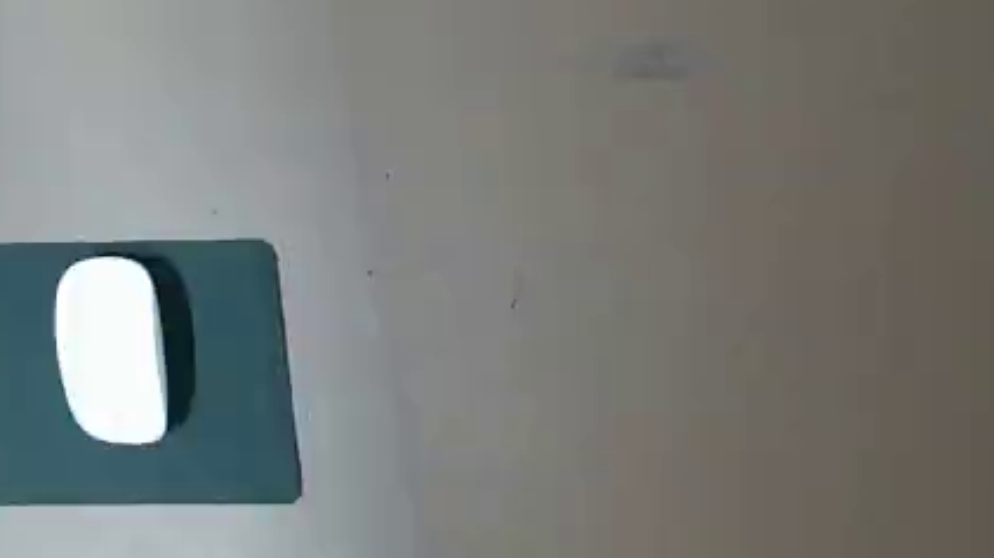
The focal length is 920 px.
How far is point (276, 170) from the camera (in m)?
0.52
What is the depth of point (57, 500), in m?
0.57
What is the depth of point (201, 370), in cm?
54.8
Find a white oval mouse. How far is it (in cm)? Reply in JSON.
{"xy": [107, 319], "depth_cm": 52.3}
